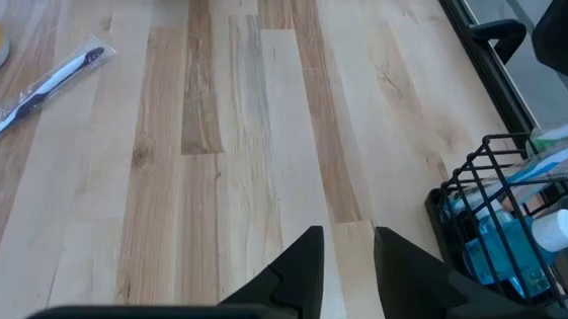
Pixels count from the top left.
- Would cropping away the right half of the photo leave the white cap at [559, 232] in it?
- No
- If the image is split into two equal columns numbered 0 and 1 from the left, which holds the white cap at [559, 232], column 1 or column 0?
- Column 1
